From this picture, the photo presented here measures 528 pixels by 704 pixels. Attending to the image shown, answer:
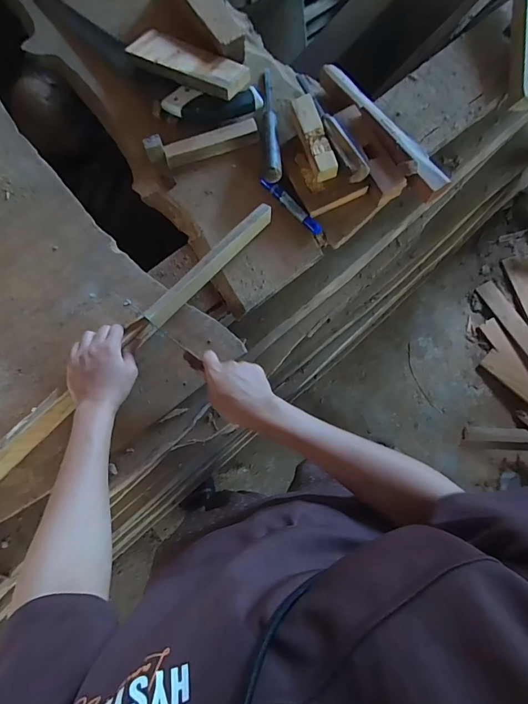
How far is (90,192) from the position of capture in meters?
0.876

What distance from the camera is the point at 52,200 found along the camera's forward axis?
64.4 cm

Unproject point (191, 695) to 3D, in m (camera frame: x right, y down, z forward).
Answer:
(-0.037, 0.174, 0.196)

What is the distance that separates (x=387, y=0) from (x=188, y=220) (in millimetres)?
667

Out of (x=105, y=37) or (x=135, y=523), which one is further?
(x=135, y=523)

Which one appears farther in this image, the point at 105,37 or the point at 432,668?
the point at 105,37

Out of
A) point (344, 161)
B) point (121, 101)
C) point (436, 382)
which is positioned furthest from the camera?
point (436, 382)

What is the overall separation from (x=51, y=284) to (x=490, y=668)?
67.7cm

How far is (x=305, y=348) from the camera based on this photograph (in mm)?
955

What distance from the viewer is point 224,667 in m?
0.205

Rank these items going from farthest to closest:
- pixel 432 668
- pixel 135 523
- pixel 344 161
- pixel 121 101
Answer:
1. pixel 135 523
2. pixel 121 101
3. pixel 344 161
4. pixel 432 668

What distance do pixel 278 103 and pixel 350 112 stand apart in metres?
0.139

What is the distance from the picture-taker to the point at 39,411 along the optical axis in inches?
20.63

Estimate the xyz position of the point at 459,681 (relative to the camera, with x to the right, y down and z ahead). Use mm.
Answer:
(84, 142, 167)

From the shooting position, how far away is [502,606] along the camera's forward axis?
18.5 cm

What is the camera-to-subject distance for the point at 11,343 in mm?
610

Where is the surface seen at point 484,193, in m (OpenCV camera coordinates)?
(0.590, -0.426, 1.037)

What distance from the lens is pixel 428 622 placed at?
7.58 inches

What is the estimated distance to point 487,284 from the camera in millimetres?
1537

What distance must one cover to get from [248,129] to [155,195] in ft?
0.636

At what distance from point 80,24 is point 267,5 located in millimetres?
415

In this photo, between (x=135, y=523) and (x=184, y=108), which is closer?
(x=184, y=108)

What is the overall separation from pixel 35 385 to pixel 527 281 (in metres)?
1.691
